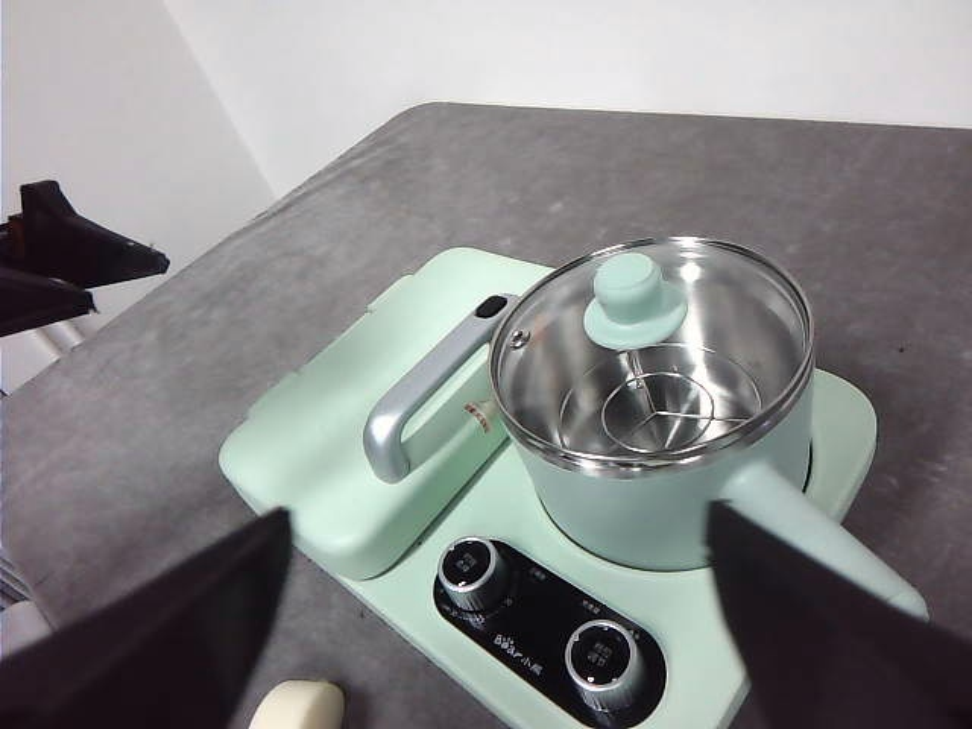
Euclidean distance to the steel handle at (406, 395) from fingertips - 27.3 cm
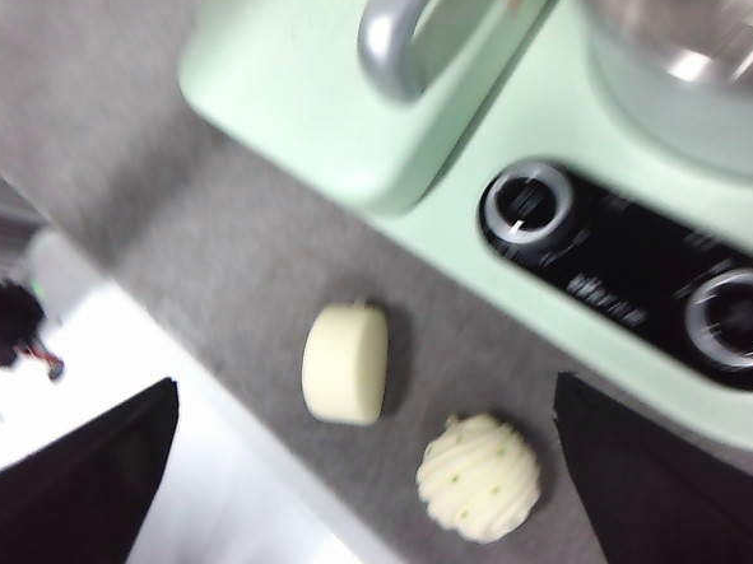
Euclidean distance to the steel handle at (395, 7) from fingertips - 16.3 cm
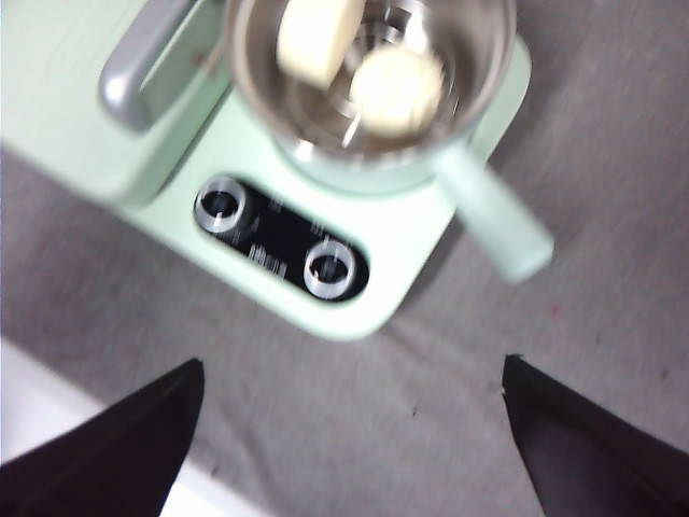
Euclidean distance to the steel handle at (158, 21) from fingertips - 25.8 cm
